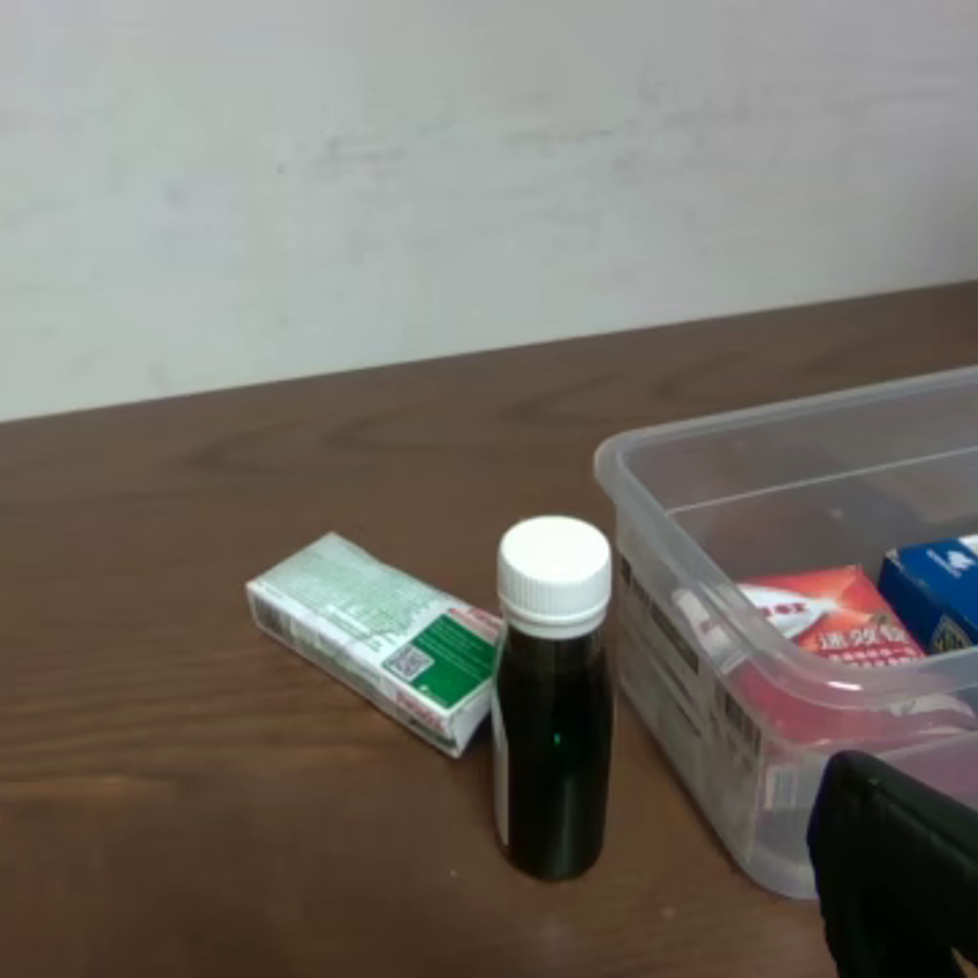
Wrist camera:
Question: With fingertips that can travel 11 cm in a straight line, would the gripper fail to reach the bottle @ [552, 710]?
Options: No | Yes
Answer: Yes

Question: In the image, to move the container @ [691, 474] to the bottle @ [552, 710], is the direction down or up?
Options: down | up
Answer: down

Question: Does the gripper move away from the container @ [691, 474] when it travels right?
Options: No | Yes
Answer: No

